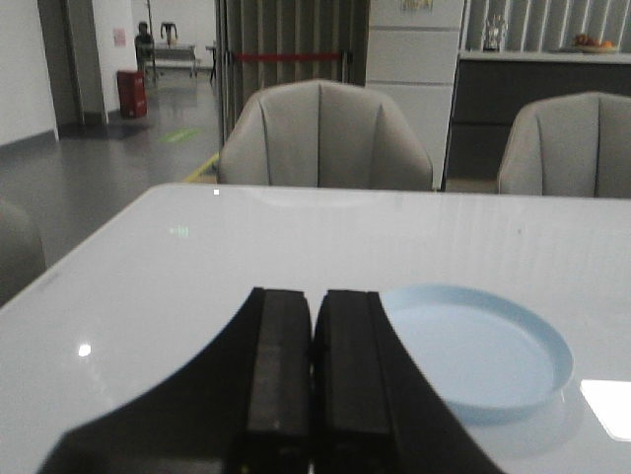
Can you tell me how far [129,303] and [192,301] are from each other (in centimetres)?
6.6

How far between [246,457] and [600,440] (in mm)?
376

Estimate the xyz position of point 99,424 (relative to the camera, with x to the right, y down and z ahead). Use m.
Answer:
(-0.030, 0.029, 0.067)

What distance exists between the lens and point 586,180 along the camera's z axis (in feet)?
3.43

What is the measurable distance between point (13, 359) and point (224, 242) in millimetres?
297

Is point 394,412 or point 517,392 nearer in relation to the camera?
point 394,412

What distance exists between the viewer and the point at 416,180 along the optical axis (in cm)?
107.4

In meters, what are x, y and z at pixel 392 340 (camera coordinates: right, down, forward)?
(0.015, 0.025, 0.096)

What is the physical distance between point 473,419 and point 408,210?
1.555 feet

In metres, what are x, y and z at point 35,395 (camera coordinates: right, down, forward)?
(-0.224, 0.144, 0.389)

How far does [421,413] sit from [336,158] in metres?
1.09

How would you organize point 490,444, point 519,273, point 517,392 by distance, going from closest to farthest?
1. point 490,444
2. point 517,392
3. point 519,273

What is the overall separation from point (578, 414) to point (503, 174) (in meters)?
0.67

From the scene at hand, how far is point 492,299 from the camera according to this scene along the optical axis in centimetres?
51.5

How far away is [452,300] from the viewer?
532 mm

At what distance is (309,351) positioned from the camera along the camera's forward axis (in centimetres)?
9.2

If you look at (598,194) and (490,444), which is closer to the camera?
(490,444)

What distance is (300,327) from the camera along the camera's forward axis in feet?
0.32

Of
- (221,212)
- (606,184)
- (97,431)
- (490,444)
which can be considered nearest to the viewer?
(97,431)

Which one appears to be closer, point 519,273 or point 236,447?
point 236,447

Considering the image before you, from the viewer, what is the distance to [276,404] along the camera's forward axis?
7.6 centimetres

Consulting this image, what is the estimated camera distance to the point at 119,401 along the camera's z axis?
385 millimetres

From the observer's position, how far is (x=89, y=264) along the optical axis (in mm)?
609
